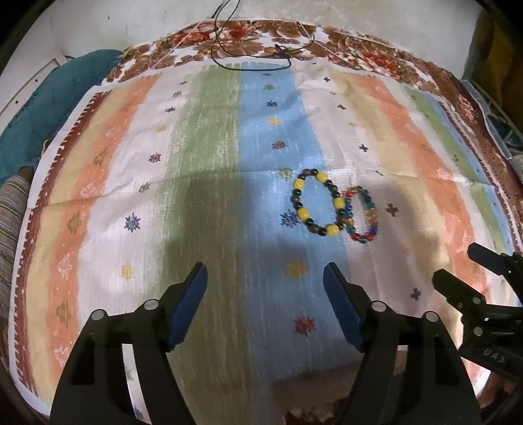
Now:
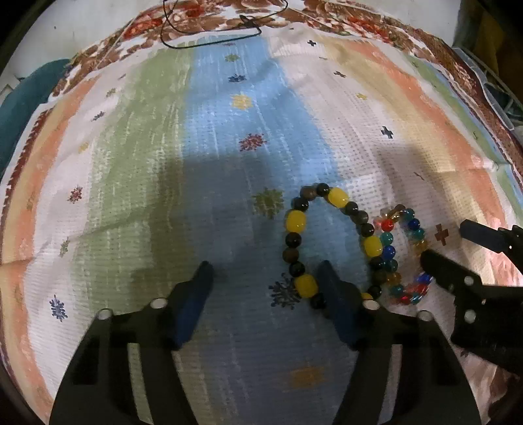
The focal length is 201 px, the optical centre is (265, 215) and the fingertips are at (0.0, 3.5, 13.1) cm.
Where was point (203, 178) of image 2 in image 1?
[250, 159]
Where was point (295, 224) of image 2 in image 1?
[298, 185]
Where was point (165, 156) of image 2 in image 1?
[227, 145]
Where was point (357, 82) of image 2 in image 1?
[352, 113]
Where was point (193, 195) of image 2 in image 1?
[244, 167]
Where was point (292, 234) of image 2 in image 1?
[296, 189]
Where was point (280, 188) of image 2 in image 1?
[292, 168]
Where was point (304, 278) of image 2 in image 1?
[302, 210]
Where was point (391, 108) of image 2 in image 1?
[372, 132]
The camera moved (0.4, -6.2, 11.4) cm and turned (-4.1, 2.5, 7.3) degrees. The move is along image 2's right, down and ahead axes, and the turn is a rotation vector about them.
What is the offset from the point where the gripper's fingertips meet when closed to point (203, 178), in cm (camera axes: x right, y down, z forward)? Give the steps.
Match in image 1: (250, 159)
Lens distortion: small
Corrected for the turn = (250, 159) rotated by (4.1, -2.5, -7.3) degrees = (233, 146)
Parallax in y = 146 - 178 = -32 px
Pixels from centre = 146 - 215 = -69 px
Depth = (focal length · move down - pixels from centre · move ahead) / parallax = (201 · (-6.2) - (-69) · 11.4) / (-32) = (-1246.2 - (-786.6)) / (-32) = -459.6 / (-32) = 14.4 cm
Right of the camera ≈ -4.6 cm
Down from the camera ≈ -2.9 cm
Offset = (right, down, depth) - fingertips = (-4.6, -2.9, 14.4) - (0.0, 3.5, 13.1) = (-4.6, -6.4, 1.3) cm
Is that point where the fingertips would close? no
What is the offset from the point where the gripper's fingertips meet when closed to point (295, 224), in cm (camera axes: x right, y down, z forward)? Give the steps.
Match in image 1: (298, 185)
Lens distortion: small
Corrected for the turn = (298, 185) rotated by (4.1, -2.5, -7.3) degrees = (284, 167)
Parallax in y = 167 - 224 = -57 px
Pixels from centre = 167 - 215 = -48 px
Depth = (focal length · move down - pixels from centre · move ahead) / parallax = (201 · (-6.2) - (-48) · 11.4) / (-57) = (-1246.2 - (-547.2)) / (-57) = -699 / (-57) = 12.3 cm
Right of the camera = (x - centre x) · depth / focal length = (295 - 265) · 12.3 / 201 = 1.8 cm
Down from the camera = (y - centre y) · depth / focal length = (224 - 215) · 12.3 / 201 = 0.6 cm
Offset = (right, down, depth) - fingertips = (1.8, 0.6, 12.3) - (0.0, 3.5, 13.1) = (1.8, -2.9, -0.8) cm
Is that point where the fingertips would close? no
